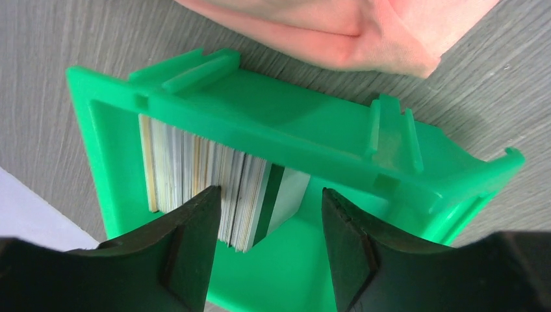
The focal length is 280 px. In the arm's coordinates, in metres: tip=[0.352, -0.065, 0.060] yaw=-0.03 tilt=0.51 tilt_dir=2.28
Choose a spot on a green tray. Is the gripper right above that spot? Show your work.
Green tray: pixel (371, 154)
Spot straight below the gripper: (270, 191)
Offset right in the image ≈ 0.047 m
Offset up in the image ≈ 0.045 m
Image right, in the arm's axes = (cos(yaw), sin(yaw)) = (cos(-0.03), sin(-0.03)) = (1.000, -0.030)
Image up, in the arm's axes = (-sin(yaw), cos(yaw)) = (0.030, 1.000)
Move = offset right * image right + offset up * image up = 0.047 * (1.000, -0.030) + 0.045 * (0.030, 1.000) = (0.048, 0.044) m
Target = tip + move = (0.352, -0.065) + (0.048, 0.044) = (0.400, -0.021) m
Length of the move = sqrt(0.048^2 + 0.044^2) = 0.065 m
Lined up (within 0.02 m)? 0.065 >= 0.02, so no
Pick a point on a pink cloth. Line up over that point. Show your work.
Pink cloth: pixel (389, 36)
Spot straight below the gripper: (270, 191)
Offset right in the image ≈ 0.046 m
Offset up in the image ≈ 0.076 m
Image right, in the arm's axes = (cos(yaw), sin(yaw)) = (cos(-0.03), sin(-0.03)) = (1.000, -0.030)
Image up, in the arm's axes = (-sin(yaw), cos(yaw)) = (0.030, 1.000)
Move = offset right * image right + offset up * image up = 0.046 * (1.000, -0.030) + 0.076 * (0.030, 1.000) = (0.048, 0.075) m
Target = tip + move = (0.352, -0.065) + (0.048, 0.075) = (0.400, 0.010) m
Length of the move = sqrt(0.048^2 + 0.075^2) = 0.089 m
Lined up to begin with (within 0.02 m)? 0.089 >= 0.02, so no
